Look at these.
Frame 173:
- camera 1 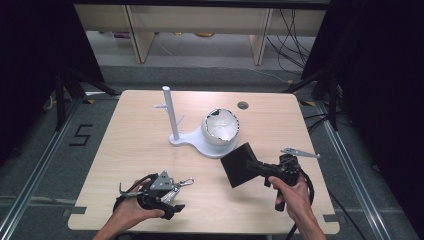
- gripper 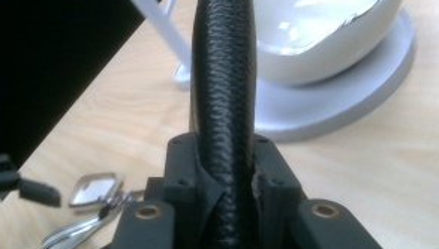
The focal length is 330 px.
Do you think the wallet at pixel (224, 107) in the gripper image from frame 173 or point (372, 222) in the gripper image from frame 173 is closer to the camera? the wallet at pixel (224, 107) in the gripper image from frame 173
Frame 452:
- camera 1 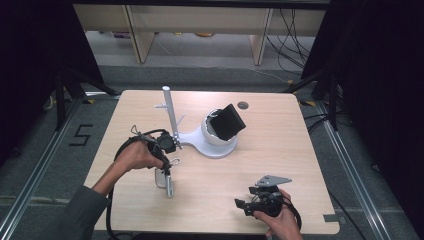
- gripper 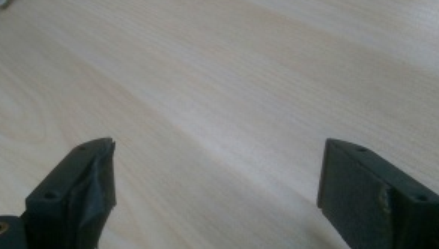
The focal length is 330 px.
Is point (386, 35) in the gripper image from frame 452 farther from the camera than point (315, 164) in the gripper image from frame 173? nope
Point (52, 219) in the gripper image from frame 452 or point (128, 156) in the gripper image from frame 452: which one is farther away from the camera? point (128, 156) in the gripper image from frame 452
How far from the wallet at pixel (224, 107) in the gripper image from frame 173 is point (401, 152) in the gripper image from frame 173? approx. 17.1 cm
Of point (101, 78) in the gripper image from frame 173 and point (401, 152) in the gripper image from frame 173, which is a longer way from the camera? point (101, 78) in the gripper image from frame 173
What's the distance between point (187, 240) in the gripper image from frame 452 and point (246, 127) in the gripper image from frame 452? approx. 5.5 cm
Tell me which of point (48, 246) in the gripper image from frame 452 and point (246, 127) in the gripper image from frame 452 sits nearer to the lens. point (48, 246) in the gripper image from frame 452
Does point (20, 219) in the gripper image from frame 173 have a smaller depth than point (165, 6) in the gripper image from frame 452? nope
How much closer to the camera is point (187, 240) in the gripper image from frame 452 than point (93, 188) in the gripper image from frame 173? 21.8 cm
